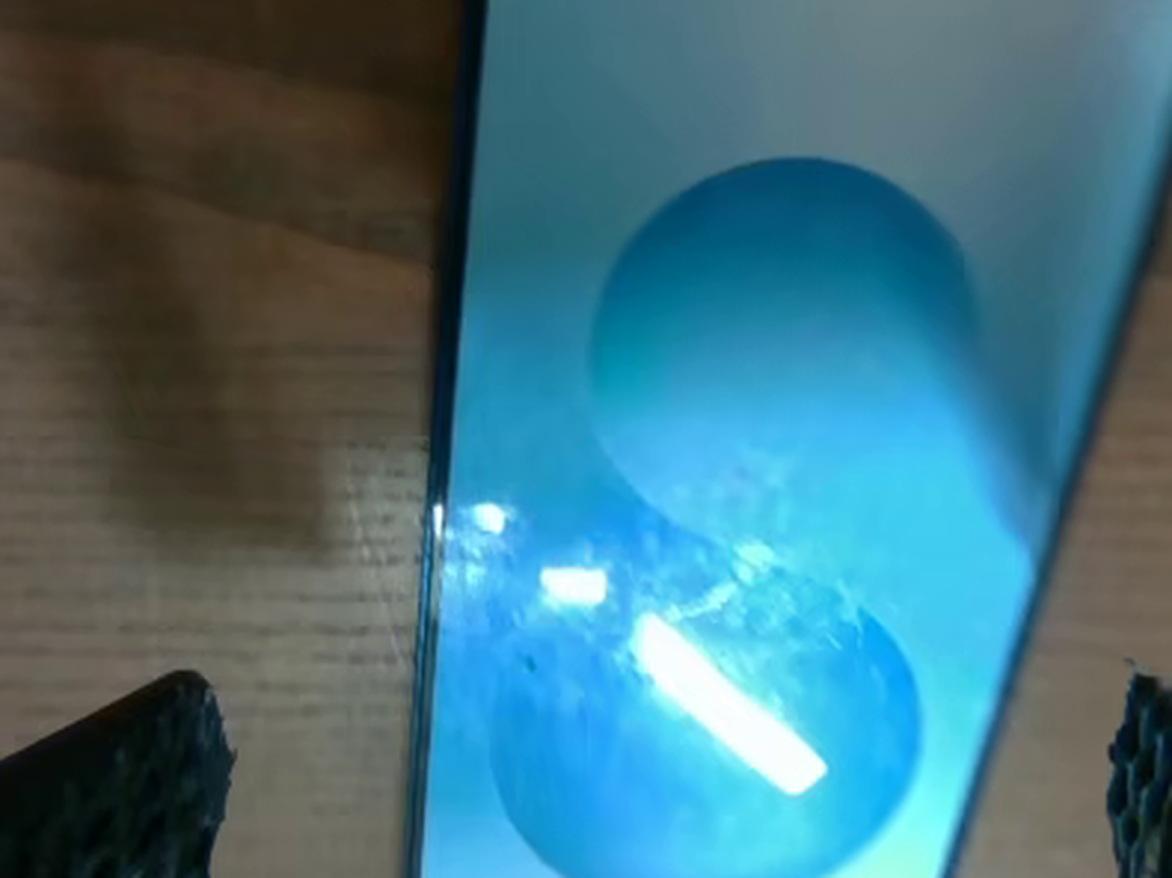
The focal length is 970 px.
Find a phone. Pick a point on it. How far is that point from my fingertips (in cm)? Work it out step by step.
Where the fingertips would meet: pixel (677, 743), depth ~ 9.5 cm
Phone: pixel (829, 78), depth ~ 10.4 cm
Forward = object depth - fingertip depth = 10.4 - 9.5 = 0.9 cm
Right of the fingertips ~ 1.6 cm
Down from the fingertips ~ -6.9 cm
Total distance = sqrt(forward**2 + right**2 + down**2) = sqrt(0.9**2 + 1.6**2 + (-6.9)**2) = 7.1 cm
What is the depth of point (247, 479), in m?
0.11
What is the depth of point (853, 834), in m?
0.14
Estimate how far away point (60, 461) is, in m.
0.11
